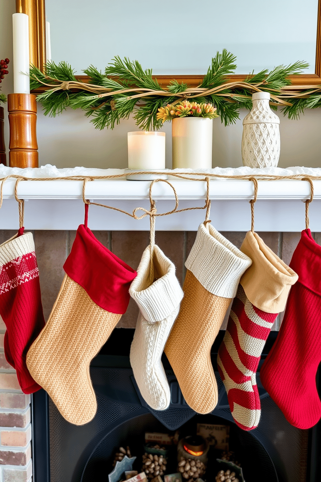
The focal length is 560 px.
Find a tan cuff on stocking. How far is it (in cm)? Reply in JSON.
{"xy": [265, 276], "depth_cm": 122.7}
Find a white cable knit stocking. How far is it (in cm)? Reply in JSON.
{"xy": [154, 325], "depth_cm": 128.2}
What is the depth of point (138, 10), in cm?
152.4
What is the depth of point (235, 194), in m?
1.279
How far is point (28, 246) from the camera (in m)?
1.350
